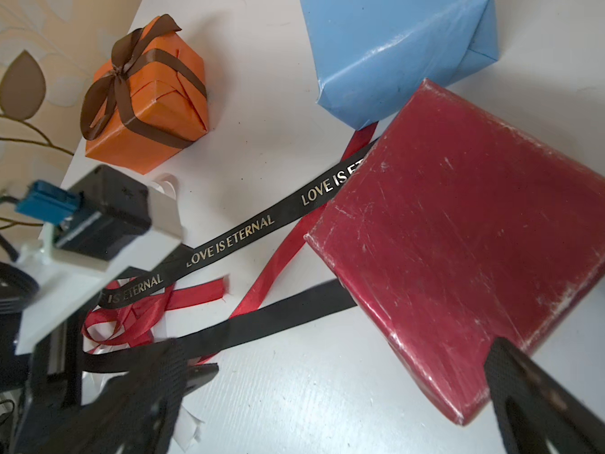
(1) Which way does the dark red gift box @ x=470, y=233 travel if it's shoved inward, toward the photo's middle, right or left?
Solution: Left
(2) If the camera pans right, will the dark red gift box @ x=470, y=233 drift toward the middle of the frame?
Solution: Yes
